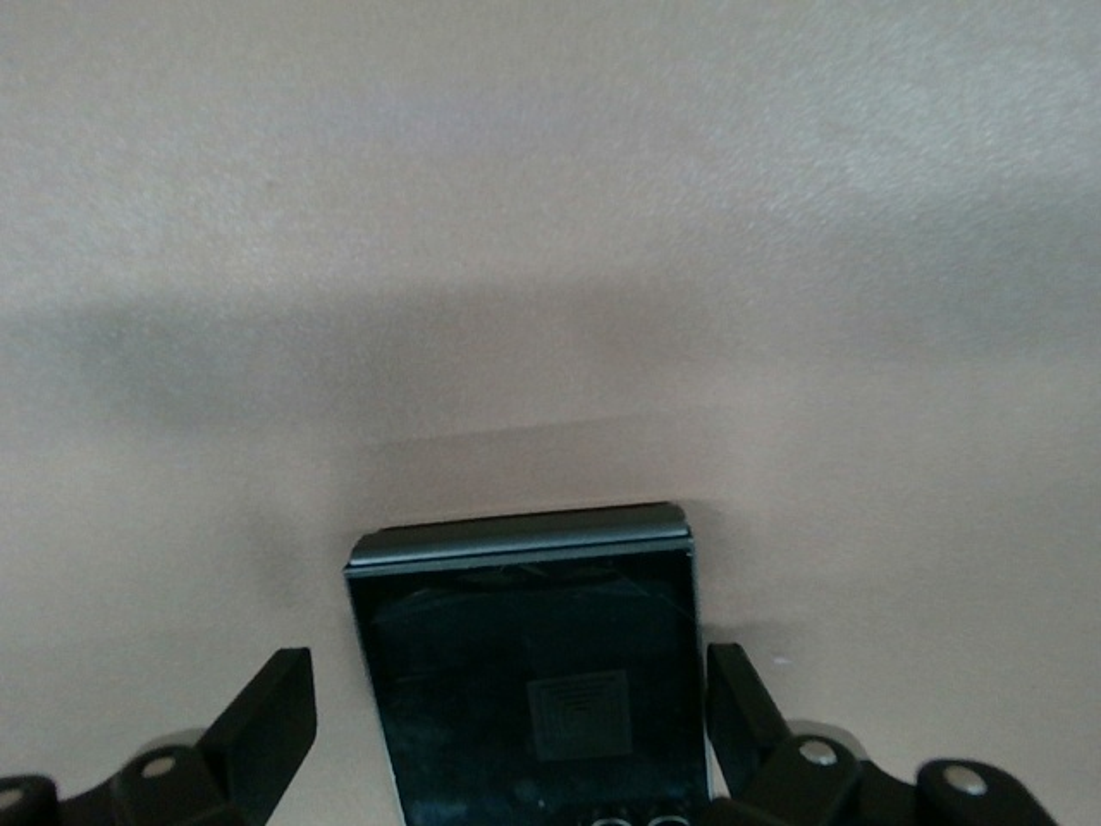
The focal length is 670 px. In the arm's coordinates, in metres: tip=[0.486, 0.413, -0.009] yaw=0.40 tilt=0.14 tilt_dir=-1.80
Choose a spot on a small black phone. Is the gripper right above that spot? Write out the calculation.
Small black phone: pixel (535, 671)
Where the gripper would land: (510, 658)
Offset right in the picture ≈ 0.009 m
Offset up in the picture ≈ 0.010 m
Picture right, in the arm's axes = (cos(yaw), sin(yaw)) = (cos(0.40), sin(0.40)) = (0.921, 0.389)
Picture up, in the arm's axes = (-sin(yaw), cos(yaw)) = (-0.389, 0.921)
Move = offset right × picture right + offset up × picture up = 0.009 × (0.921, 0.389) + 0.010 × (-0.389, 0.921) = (0.004, 0.013) m
New position = tip + move = (0.486, 0.413) + (0.004, 0.013) = (0.490, 0.426) m
Length of the move = √(0.004² + 0.013²) = 0.014 m
Lined up (within 0.02 m)? 0.014 < 0.02, so yes
